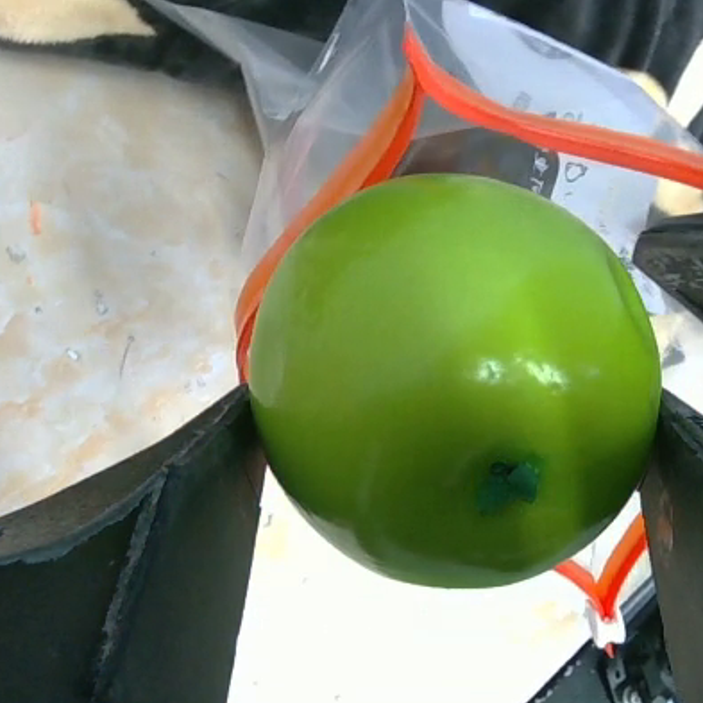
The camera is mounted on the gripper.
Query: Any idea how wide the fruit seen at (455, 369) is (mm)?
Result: about 69 mm
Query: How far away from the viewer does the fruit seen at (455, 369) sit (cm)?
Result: about 10.2 cm
